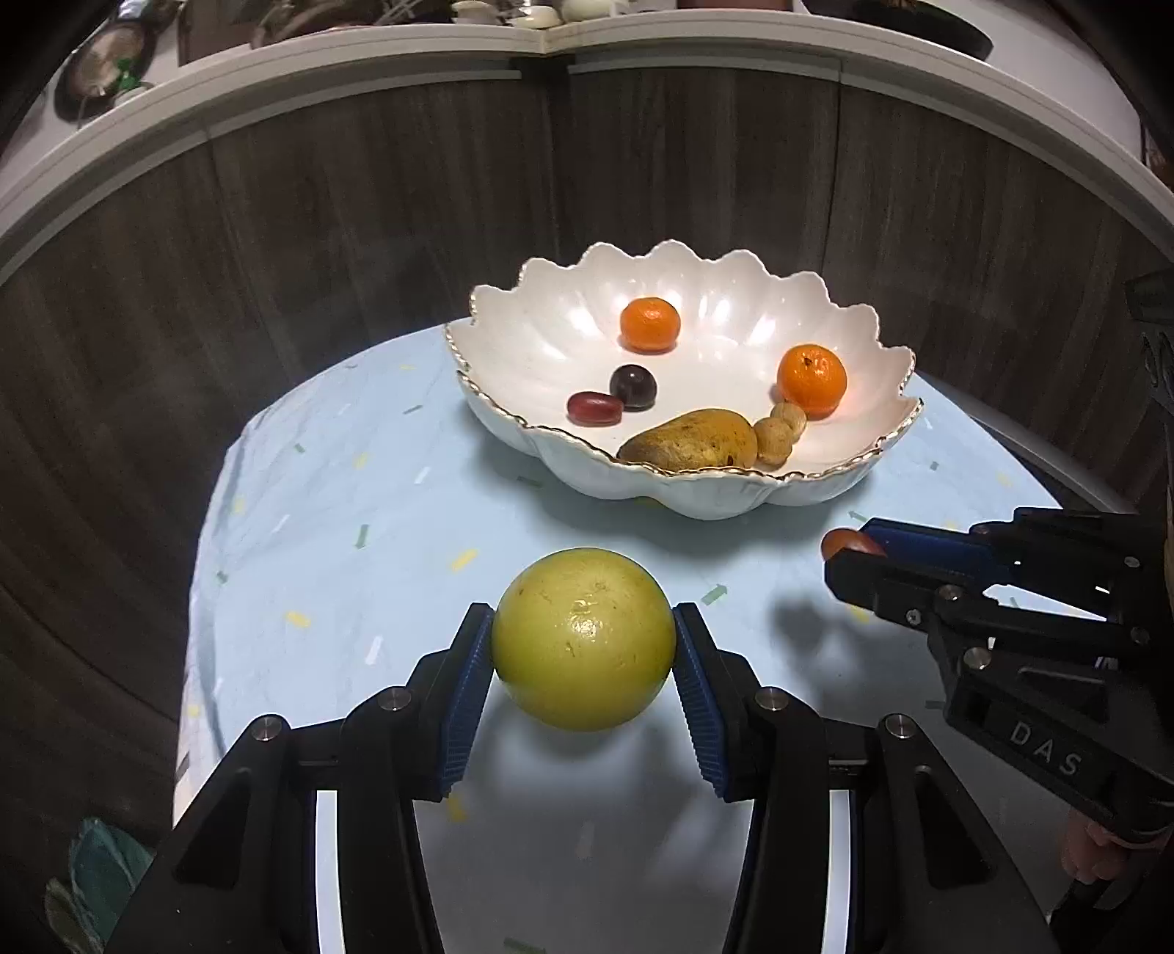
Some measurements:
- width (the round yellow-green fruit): 4.3 centimeters
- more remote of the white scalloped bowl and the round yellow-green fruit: The white scalloped bowl
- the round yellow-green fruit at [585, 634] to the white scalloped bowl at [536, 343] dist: 25.9 centimeters
